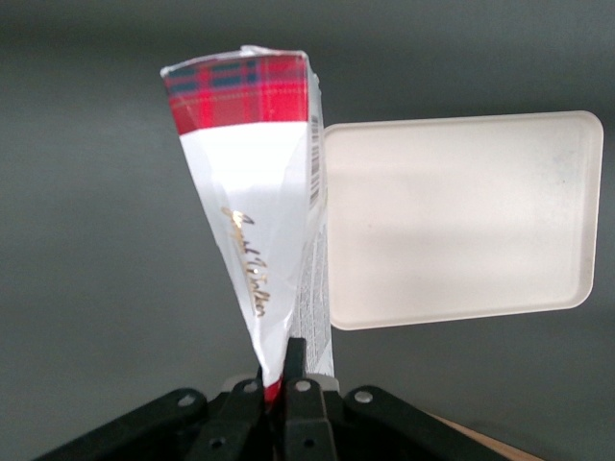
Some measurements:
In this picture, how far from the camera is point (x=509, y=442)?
55.0 cm.
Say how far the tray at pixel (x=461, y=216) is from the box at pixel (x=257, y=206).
42.8 cm.
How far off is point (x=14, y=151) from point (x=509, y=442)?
77.0 cm.
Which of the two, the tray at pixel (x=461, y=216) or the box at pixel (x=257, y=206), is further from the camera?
The tray.
